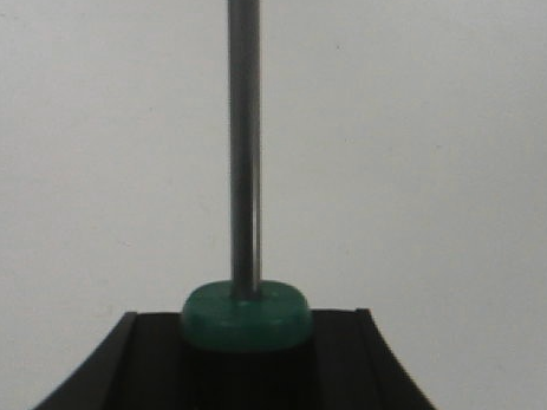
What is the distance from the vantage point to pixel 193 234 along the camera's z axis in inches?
11.43

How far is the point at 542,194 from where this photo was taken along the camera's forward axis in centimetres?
31.4

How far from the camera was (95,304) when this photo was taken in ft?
0.921

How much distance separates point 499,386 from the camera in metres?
0.302

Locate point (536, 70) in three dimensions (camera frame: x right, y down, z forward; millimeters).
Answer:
(140, -72, 320)

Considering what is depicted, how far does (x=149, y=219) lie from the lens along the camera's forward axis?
0.288 m

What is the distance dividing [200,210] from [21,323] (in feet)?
0.330

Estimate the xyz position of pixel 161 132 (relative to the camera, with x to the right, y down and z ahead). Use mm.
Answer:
(-57, -37, 293)

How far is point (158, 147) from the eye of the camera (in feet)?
0.959

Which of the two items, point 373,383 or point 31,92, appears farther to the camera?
point 31,92

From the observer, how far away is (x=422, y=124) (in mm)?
310

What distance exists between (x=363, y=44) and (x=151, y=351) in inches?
9.85

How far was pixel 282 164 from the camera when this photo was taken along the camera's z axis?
0.981ft

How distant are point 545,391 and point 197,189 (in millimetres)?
203

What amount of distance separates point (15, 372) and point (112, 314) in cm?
5.2

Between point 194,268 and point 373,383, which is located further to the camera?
point 194,268

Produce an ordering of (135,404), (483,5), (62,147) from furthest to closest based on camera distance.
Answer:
(483,5) → (62,147) → (135,404)

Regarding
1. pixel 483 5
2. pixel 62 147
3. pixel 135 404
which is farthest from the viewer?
pixel 483 5

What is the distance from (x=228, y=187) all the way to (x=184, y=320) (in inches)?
7.83

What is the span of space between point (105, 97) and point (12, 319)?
0.385ft

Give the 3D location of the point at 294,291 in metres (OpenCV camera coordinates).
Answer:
(0.004, 0.016, 0.107)

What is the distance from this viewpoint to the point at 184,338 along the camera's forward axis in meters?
0.098
